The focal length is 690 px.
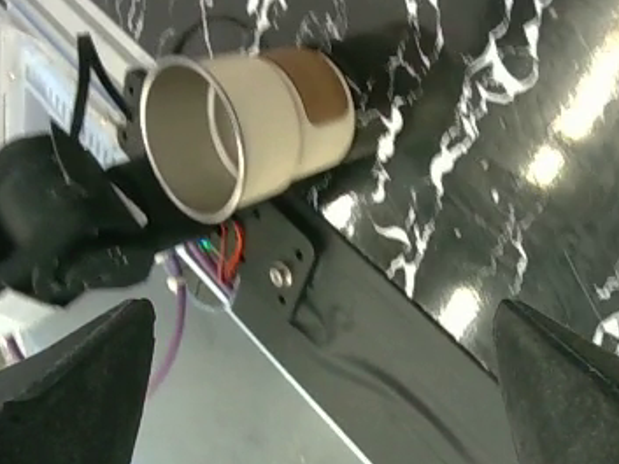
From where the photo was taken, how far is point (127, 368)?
0.427ft

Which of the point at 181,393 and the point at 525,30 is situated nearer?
the point at 525,30

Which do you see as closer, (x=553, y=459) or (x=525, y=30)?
(x=553, y=459)

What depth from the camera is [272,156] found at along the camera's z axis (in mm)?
316

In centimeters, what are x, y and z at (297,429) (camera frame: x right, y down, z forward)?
(-0.8, 13.7, 47.6)

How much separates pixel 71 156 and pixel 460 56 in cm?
20.9

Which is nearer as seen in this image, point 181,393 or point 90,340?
point 90,340

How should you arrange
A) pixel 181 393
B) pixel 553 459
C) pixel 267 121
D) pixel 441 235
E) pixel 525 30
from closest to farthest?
pixel 553 459
pixel 525 30
pixel 267 121
pixel 441 235
pixel 181 393

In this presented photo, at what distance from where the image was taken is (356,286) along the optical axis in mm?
392

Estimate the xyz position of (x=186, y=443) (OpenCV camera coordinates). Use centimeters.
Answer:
(-10.8, 18.7, 60.8)

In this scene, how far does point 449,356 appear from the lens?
0.357 m

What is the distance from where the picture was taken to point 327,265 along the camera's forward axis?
405mm

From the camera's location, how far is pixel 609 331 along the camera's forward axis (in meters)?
0.290

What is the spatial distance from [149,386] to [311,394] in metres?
0.221

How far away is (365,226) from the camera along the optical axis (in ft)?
1.229

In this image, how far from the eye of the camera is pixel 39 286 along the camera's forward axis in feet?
1.159

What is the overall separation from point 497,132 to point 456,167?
2.8 centimetres

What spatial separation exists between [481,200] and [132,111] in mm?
273

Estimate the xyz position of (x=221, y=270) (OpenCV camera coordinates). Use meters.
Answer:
(-0.060, 0.026, 0.471)

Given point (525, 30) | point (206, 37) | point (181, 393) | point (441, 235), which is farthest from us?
point (181, 393)

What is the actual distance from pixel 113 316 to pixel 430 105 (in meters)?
0.224

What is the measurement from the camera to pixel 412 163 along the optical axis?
0.338 m

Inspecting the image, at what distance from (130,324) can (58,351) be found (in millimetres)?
21
